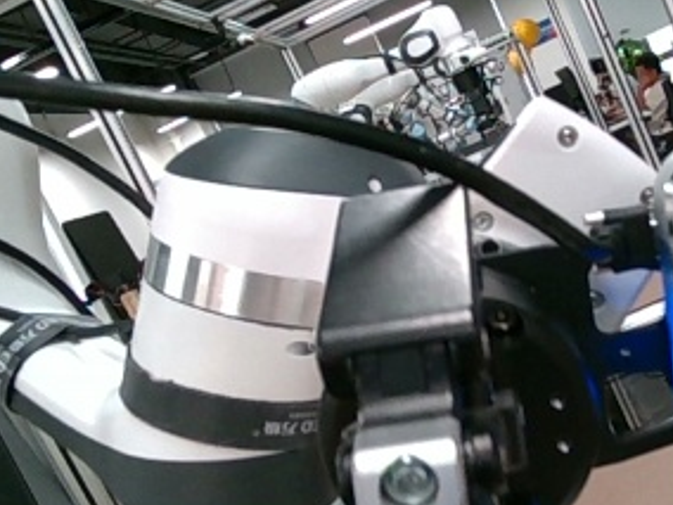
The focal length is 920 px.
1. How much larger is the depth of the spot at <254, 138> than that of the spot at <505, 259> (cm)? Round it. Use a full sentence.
The additional distance from the camera to the spot at <254, 138>, beyond the spot at <505, 259>, is 5 cm.
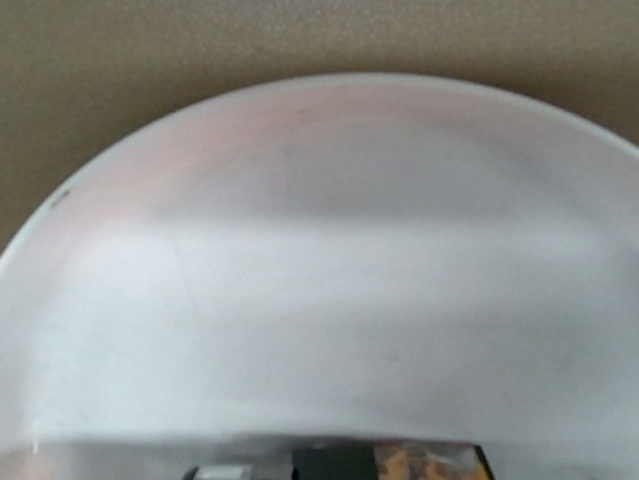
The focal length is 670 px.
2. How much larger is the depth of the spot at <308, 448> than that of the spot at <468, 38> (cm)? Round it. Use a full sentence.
The additional distance from the camera to the spot at <308, 448>, beyond the spot at <468, 38>, is 3 cm.
